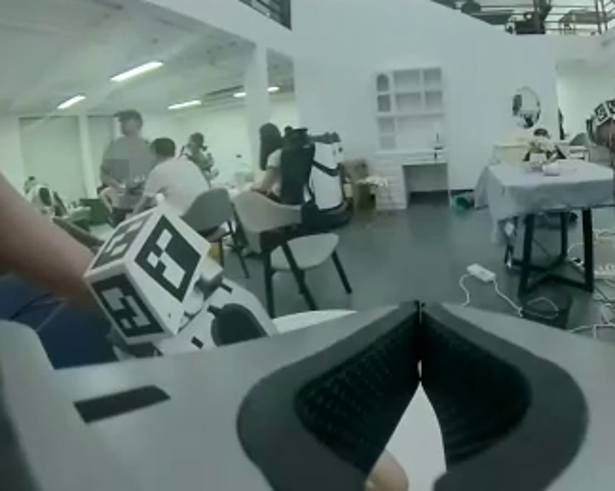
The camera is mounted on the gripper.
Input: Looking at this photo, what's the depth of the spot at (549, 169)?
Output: 1.15 metres.
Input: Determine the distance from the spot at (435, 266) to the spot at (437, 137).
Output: 2.25 metres.
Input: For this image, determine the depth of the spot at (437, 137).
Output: 3.54 metres.
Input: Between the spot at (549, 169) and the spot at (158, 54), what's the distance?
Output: 5.17 metres.
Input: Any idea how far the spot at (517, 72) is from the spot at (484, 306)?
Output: 3.58 metres.
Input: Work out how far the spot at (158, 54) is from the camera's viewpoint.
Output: 3.84 metres.
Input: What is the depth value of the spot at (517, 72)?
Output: 2.81 metres.
